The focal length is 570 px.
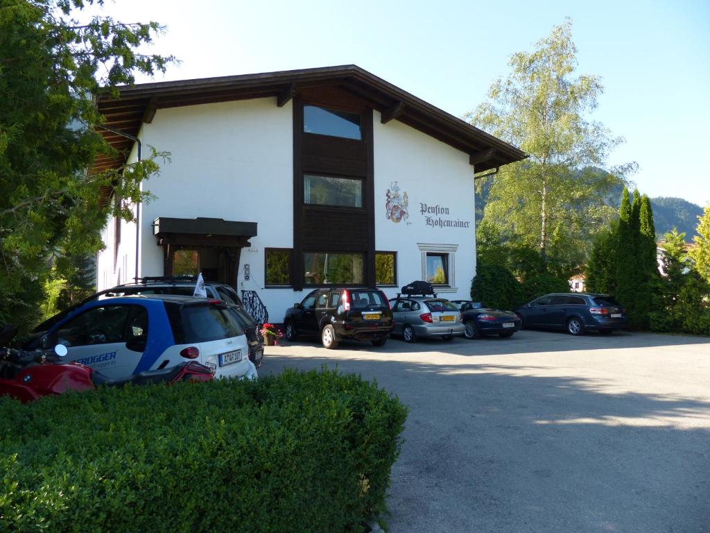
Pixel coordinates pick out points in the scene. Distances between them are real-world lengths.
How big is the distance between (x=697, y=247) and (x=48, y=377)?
21980mm

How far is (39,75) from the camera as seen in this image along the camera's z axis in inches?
215

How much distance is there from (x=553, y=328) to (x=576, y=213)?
14712 millimetres

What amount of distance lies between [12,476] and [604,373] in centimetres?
1075

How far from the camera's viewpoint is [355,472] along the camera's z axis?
12.8ft

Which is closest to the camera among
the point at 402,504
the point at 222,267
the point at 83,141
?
the point at 402,504

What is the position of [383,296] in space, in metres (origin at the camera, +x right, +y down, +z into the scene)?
(0.81, 0.84, 16.02)

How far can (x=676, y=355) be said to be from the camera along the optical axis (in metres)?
14.4

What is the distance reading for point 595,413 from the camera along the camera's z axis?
300 inches

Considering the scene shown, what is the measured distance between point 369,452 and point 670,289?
20.6 m

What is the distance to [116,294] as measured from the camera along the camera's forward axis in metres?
9.99

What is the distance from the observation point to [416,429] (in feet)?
22.8

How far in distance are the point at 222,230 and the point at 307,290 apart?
4.15 metres

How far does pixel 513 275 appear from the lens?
80.2 ft

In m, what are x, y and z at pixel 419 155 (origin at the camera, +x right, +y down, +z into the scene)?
(2.62, -4.50, 23.12)

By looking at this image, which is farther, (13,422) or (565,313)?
(565,313)

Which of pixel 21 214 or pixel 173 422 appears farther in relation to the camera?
pixel 21 214

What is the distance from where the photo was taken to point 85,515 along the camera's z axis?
2.43 metres

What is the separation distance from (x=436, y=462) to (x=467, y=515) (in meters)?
1.24

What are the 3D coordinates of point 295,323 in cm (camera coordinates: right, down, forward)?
(-181, 173, 1750)

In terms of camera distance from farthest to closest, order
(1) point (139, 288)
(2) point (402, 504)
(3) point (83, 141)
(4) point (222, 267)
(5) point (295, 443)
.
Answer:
(4) point (222, 267) > (1) point (139, 288) > (3) point (83, 141) > (2) point (402, 504) > (5) point (295, 443)

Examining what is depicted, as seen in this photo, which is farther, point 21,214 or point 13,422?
point 21,214

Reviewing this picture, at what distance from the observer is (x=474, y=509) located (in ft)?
15.0
